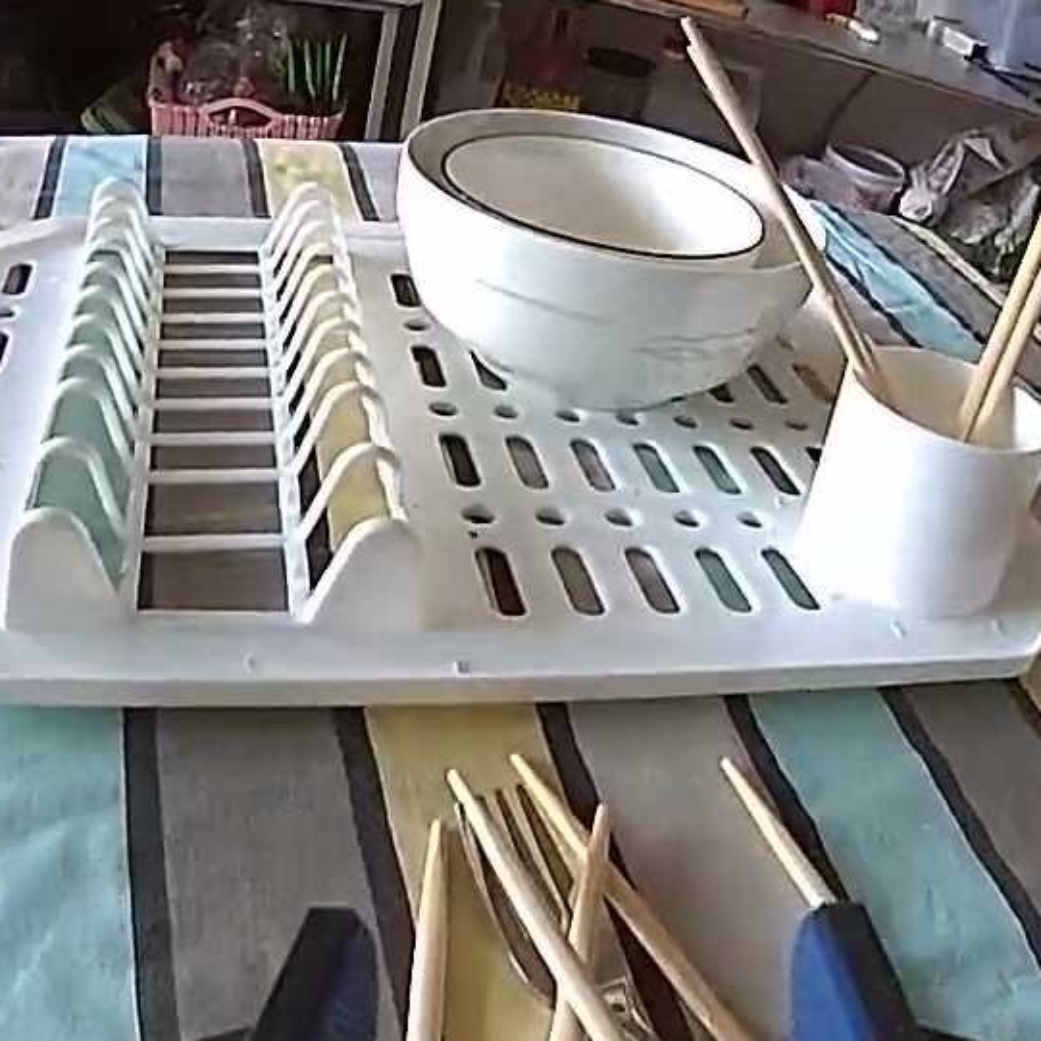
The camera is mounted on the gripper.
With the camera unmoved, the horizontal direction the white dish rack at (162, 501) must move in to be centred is right.
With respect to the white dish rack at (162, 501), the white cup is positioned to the right in the frame.
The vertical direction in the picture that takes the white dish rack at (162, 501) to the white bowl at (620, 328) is up.
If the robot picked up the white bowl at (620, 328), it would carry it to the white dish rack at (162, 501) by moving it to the left in the frame.
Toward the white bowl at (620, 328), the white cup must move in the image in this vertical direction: up.
